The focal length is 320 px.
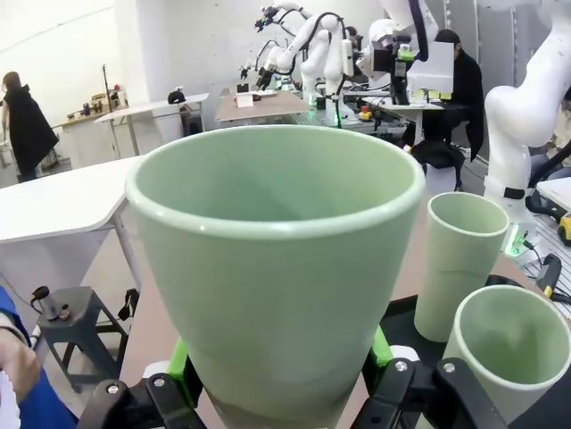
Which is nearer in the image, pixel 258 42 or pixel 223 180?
pixel 223 180

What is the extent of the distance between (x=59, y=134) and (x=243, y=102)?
3.707m

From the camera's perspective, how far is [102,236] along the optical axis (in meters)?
2.451

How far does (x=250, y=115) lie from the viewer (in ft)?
5.772

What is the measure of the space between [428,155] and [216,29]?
393.8cm

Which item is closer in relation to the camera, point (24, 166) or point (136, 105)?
point (24, 166)

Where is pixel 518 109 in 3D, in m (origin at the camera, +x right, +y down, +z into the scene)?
(0.475, -0.219, 0.505)

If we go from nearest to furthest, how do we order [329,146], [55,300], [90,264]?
[329,146] → [55,300] → [90,264]

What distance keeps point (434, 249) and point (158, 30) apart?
4292 millimetres

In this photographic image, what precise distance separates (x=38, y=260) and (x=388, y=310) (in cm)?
284.4

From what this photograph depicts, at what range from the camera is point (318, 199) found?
0.117 metres

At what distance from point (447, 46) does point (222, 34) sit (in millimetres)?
3742

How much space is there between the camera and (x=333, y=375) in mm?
84

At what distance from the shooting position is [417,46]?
0.535 metres

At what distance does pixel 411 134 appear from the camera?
2.165 metres

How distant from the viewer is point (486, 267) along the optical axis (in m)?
0.262

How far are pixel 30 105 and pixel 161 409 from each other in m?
3.899

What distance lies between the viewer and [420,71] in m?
1.891

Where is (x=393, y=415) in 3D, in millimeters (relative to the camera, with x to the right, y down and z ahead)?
(31, 57, 77)

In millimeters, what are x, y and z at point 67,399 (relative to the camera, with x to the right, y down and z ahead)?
(-989, 830, 1065)

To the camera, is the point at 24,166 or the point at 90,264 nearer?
the point at 90,264

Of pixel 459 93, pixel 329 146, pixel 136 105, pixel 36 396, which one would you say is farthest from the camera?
pixel 136 105

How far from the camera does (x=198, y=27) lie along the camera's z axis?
4.180m
